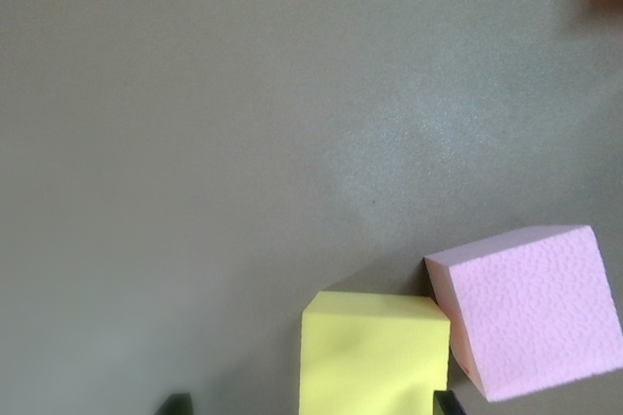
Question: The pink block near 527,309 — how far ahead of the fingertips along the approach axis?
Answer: around 0.006 m

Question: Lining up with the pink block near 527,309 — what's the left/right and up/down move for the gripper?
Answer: 0.087 m to the right, 0.035 m up

